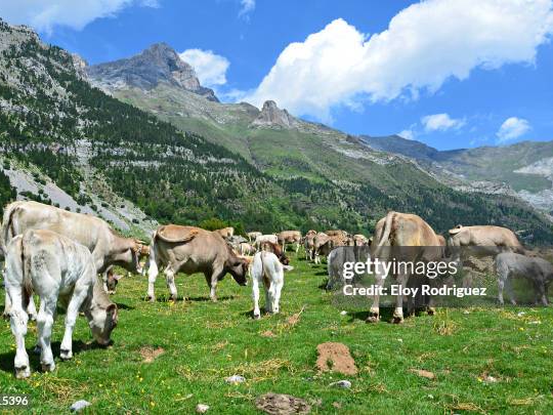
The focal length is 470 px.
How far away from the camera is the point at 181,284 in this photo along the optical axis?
33.8m

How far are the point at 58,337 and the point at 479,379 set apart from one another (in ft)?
39.2

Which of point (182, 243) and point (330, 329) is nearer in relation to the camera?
point (330, 329)

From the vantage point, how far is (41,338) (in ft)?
37.0

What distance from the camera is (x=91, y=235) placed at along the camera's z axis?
66.1 feet

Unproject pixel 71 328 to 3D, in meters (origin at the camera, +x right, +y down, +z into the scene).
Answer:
(-5.40, 3.18, 12.44)

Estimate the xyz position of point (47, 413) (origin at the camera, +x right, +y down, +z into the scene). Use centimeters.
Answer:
(-446, 402, 923)

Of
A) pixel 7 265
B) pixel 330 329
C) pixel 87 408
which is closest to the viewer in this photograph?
pixel 87 408

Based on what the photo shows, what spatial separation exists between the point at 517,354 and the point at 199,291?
2017 cm

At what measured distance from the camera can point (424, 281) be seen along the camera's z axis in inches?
827

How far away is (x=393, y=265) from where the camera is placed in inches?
752

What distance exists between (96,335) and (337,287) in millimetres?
19368

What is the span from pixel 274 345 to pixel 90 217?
1104 cm

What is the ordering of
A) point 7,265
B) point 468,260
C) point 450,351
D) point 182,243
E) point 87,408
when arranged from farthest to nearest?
point 468,260 → point 182,243 → point 450,351 → point 7,265 → point 87,408

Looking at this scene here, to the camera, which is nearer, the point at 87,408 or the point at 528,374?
the point at 87,408

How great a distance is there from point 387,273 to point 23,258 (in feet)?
42.3

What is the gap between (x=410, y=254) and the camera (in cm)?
1919

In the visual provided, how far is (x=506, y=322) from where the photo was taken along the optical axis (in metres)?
17.9

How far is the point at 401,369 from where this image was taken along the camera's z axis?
40.3 ft

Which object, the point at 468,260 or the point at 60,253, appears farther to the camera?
the point at 468,260

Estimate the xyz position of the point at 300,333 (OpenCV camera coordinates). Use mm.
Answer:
(804, 4214, 15854)

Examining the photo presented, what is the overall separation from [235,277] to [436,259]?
1124 centimetres

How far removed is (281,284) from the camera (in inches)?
789
